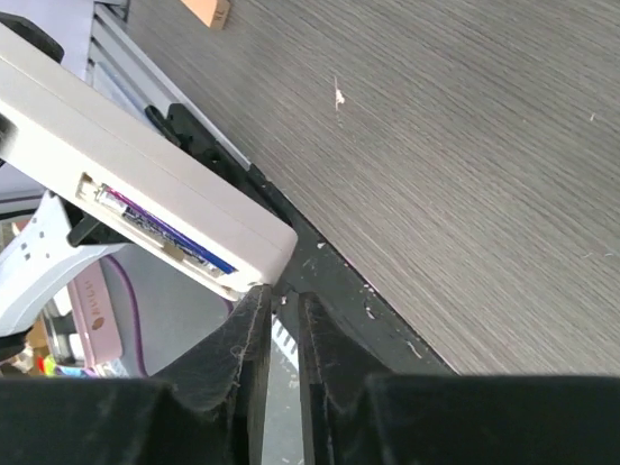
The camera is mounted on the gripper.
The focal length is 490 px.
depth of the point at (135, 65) ~55.0 centimeters
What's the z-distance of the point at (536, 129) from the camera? ~26.5 centimeters
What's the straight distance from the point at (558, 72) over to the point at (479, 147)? ~5.6 centimeters
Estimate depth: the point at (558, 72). ~25.2 centimeters
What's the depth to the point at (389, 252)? ~34.9 centimeters
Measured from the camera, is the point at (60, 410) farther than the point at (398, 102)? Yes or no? no
